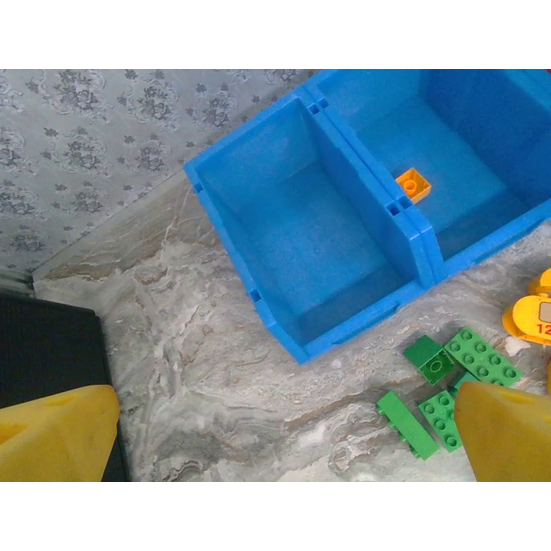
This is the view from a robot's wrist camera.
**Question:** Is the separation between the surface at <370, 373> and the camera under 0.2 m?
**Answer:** no

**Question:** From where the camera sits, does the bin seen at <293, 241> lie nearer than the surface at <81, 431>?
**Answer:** no

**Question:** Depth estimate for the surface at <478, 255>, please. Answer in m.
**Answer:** approx. 0.315 m

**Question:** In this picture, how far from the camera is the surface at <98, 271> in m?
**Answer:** approx. 0.504 m

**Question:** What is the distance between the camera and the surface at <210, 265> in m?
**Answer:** approx. 0.453 m

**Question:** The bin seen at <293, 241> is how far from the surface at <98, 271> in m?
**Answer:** approx. 0.301 m

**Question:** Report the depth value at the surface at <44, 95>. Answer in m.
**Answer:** approx. 0.358 m

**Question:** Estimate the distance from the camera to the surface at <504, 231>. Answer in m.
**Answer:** approx. 0.313 m

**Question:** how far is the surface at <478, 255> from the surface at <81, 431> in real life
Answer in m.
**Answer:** approx. 0.336 m

